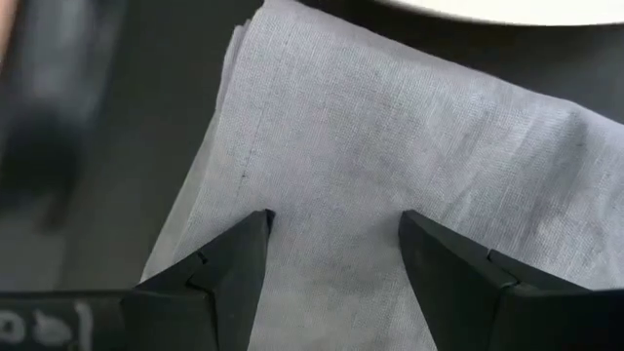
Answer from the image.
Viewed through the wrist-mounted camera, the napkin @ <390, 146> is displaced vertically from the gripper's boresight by 0.027m up.
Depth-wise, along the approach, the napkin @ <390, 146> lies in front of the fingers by 0.009m.
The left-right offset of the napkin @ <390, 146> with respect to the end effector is 0.017m right.
